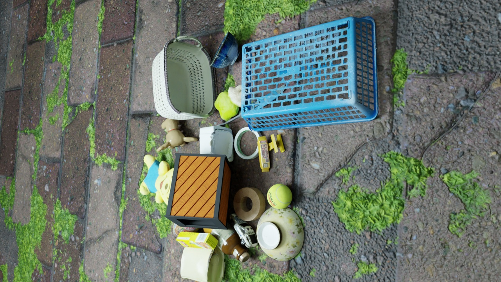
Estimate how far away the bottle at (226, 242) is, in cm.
102.8
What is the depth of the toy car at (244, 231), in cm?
100.9
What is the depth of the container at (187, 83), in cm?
111.4
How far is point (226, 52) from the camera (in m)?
1.047
